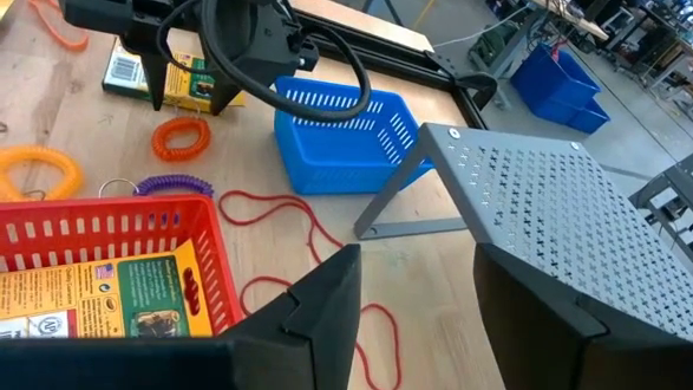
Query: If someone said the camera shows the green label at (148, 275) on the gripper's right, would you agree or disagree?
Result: disagree
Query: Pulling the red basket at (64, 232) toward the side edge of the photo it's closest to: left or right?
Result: left
